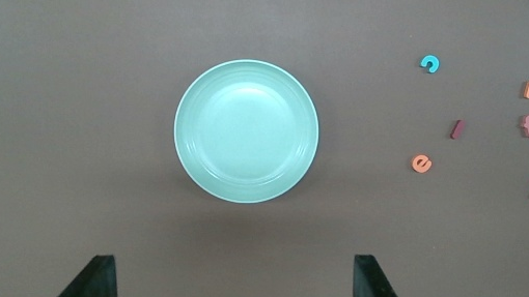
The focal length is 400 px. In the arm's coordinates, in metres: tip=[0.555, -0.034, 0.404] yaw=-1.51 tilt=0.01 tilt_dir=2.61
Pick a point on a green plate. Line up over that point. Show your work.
Green plate: at (245, 117)
Where the gripper would land: (255, 129)
Error right in the image ~ -0.015 m
Error up in the image ~ 0.017 m
Image right, in the arm's axes = (cos(yaw), sin(yaw)) = (cos(-1.51), sin(-1.51)) = (0.061, -0.998)
Image up, in the arm's axes = (-sin(yaw), cos(yaw)) = (0.998, 0.061)
Move = error right * image right + error up * image up = -0.015 * (0.061, -0.998) + 0.017 * (0.998, 0.061) = (0.016, 0.016) m
Target = tip + move = (0.555, -0.034) + (0.016, 0.016) = (0.571, -0.018) m
Distance to move = sqrt(0.016**2 + 0.016**2) = 0.023 m
Lined up before the move (within 0.02 m)? 0.023 >= 0.02, so no
